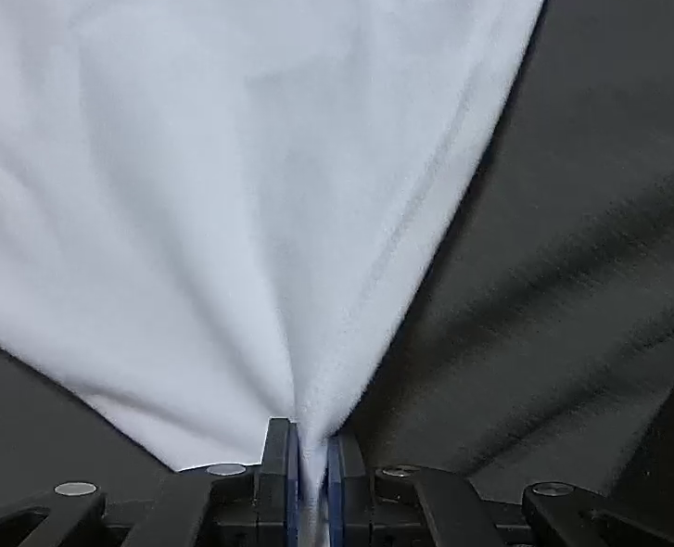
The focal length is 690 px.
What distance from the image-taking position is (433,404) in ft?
0.632

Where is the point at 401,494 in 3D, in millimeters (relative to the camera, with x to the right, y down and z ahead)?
(10, 35, 108)

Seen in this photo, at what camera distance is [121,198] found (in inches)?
8.28

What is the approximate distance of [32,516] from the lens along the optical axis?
89mm

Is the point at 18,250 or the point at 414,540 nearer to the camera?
the point at 414,540

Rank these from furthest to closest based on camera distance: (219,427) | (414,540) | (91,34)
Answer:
1. (91,34)
2. (219,427)
3. (414,540)

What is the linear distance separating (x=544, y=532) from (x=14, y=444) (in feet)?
0.635

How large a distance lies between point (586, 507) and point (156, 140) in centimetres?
16.6

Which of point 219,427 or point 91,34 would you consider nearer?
point 219,427

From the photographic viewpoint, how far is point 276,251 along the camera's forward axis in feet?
0.621

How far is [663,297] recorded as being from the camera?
0.179 m

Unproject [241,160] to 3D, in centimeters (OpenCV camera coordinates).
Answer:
(-2.8, -3.3, 20.2)

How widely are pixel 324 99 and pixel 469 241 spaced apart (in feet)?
0.192

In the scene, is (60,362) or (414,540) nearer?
(414,540)

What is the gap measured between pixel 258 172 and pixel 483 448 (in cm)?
10.1

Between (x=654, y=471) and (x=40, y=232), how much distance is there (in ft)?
0.666

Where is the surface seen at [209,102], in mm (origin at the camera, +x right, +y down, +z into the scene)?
(-39, -53, 208)

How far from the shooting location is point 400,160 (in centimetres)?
19.0

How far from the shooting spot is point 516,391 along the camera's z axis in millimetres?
187

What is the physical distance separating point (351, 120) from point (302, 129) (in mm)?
15

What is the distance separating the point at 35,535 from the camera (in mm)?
82

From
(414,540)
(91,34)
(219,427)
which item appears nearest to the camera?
(414,540)

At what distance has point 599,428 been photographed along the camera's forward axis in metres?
0.181
